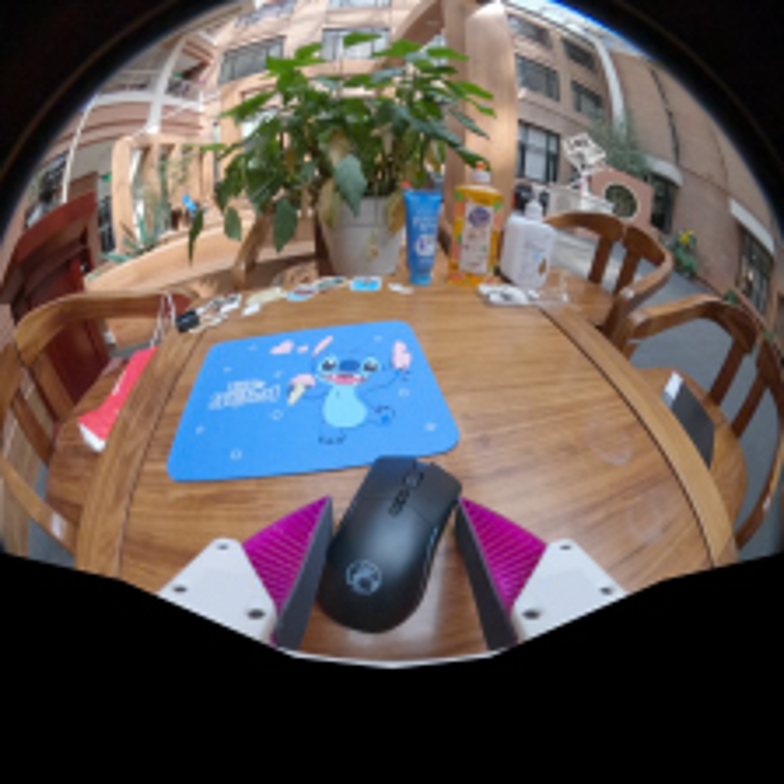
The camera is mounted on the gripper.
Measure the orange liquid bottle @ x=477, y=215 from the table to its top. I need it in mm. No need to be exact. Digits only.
183
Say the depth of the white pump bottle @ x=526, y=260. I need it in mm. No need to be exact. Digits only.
472
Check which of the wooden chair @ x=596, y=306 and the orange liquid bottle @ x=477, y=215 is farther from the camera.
wooden chair
